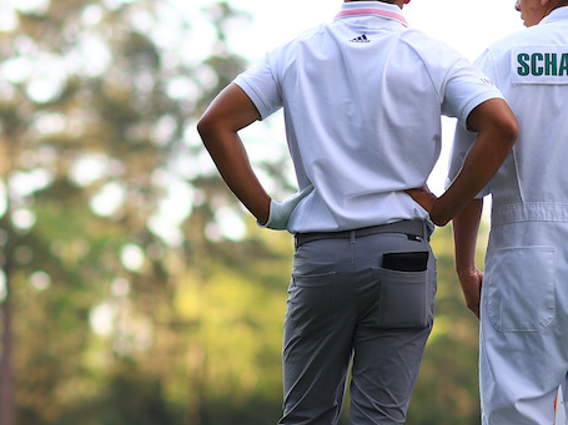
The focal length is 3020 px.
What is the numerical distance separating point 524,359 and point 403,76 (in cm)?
95

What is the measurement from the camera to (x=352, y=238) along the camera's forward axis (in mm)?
9108

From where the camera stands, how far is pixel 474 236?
998 cm

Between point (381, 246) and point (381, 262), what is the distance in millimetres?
57

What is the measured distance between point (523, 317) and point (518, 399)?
0.84 ft

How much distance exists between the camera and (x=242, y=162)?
9.37 meters

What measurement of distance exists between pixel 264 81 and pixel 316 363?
97 cm

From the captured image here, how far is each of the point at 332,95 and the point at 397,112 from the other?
0.77ft

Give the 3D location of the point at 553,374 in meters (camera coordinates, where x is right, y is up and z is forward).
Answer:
(0.82, -0.49, 9.20)

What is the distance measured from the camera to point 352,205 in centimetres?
916

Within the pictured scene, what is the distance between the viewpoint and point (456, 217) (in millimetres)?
9383

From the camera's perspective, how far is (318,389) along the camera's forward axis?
920 centimetres

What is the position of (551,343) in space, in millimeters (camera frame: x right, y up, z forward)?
(805, -395, 9132)

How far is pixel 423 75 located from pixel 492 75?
39 centimetres

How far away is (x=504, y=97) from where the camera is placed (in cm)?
950

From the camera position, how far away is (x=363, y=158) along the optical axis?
9269mm

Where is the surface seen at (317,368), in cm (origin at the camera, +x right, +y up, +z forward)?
(10, -47, 916)

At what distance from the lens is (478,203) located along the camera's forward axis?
9377mm
